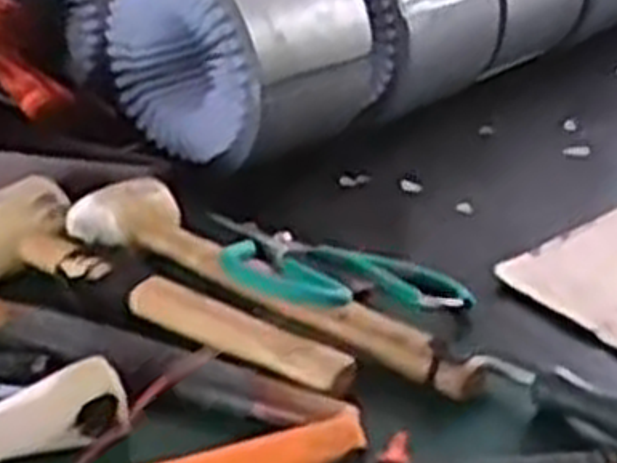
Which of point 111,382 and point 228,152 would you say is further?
point 228,152

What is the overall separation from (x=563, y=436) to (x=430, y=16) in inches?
15.51

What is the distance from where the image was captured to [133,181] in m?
0.761

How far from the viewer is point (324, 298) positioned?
66.4 centimetres

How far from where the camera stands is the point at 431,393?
0.642 m

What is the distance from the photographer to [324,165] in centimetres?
89.0

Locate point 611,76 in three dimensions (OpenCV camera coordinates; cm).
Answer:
(26.2, -13.5, 108.1)

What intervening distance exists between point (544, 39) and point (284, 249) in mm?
457

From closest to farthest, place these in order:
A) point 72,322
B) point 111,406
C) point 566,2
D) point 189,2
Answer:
point 111,406
point 72,322
point 189,2
point 566,2

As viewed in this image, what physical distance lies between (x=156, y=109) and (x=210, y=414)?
1.060ft

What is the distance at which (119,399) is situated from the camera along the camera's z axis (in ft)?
1.991

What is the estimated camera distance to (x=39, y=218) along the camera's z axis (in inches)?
30.09

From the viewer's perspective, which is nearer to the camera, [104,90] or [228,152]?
[228,152]

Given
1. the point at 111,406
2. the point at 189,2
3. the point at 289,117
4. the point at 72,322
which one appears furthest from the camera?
the point at 289,117

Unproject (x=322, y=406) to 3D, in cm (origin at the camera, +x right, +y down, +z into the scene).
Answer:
(0.7, 8.2, 60.8)

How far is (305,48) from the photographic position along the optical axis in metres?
0.840

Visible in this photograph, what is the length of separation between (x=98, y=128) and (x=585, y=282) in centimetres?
38.8

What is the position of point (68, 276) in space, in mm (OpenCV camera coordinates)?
(-129, 24, 718)

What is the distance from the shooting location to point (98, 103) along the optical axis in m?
0.948

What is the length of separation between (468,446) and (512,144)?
41.0 centimetres

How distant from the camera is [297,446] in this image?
0.554 metres

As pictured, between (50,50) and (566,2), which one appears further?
(566,2)

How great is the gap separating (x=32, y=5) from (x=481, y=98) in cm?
34.6
